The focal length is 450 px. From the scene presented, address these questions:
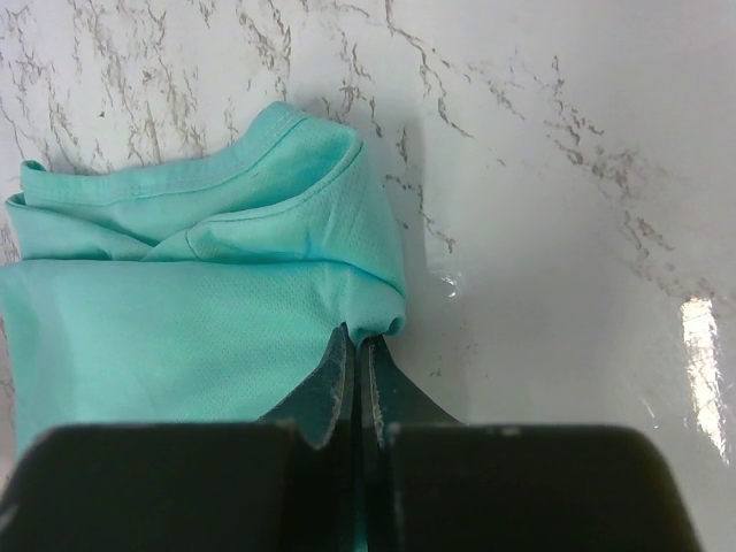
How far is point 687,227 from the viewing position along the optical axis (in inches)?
4.20

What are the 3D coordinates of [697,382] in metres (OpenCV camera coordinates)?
(0.082, 0.026, 0.110)

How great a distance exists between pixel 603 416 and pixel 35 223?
25.1cm

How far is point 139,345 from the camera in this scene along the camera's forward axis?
0.183 m

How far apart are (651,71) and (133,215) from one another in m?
0.188

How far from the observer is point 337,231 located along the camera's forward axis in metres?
0.138

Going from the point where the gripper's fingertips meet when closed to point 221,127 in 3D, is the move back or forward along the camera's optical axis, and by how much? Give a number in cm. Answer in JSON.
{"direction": "forward", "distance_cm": 2.6}

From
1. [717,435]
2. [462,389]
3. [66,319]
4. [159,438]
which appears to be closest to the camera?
[159,438]

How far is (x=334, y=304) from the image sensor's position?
14.4 cm

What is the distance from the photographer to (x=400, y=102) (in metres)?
0.138

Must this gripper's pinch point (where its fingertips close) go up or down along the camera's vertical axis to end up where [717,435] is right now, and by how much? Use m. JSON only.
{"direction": "down", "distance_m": 0.018}

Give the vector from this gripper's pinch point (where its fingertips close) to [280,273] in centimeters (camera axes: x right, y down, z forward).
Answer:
(-2.7, -2.2, 0.3)

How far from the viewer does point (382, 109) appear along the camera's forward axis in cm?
14.1

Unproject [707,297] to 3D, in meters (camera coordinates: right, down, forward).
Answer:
(0.082, 0.005, 0.107)

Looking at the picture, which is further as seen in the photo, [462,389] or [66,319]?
[66,319]

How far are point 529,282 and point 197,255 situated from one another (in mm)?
118

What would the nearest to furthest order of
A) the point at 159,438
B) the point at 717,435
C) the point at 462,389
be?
the point at 159,438, the point at 717,435, the point at 462,389

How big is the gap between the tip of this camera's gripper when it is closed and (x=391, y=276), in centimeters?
2.4

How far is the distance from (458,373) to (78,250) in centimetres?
18.3

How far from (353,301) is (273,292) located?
32 mm

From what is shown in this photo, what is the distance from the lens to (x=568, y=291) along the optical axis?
0.122 m

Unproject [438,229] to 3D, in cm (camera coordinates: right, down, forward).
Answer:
(2.2, -1.5, 13.7)

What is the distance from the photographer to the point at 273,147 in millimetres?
148

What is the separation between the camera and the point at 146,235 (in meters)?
0.189

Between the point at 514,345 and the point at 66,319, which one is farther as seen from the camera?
the point at 66,319

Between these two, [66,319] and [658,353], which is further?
[66,319]
